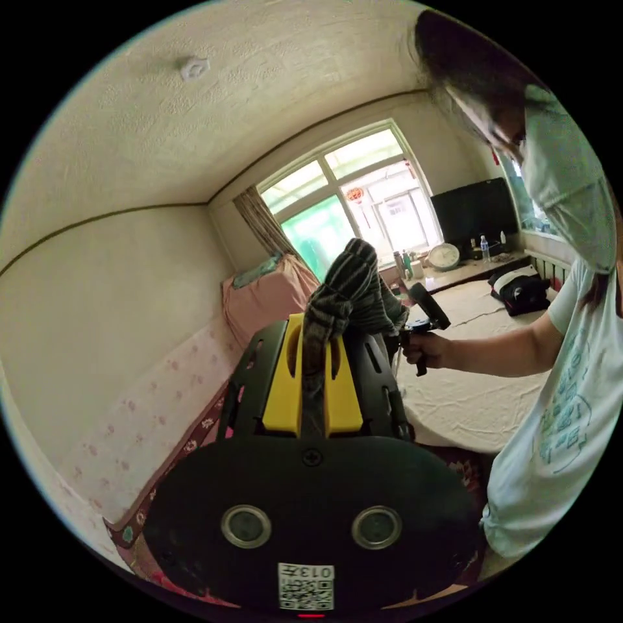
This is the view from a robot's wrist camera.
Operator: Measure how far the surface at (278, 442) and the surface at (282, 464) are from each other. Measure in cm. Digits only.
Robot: 0.8
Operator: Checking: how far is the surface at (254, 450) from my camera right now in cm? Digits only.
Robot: 4.7
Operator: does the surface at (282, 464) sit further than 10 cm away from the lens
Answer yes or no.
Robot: No
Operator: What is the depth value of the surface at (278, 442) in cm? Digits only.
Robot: 5.0
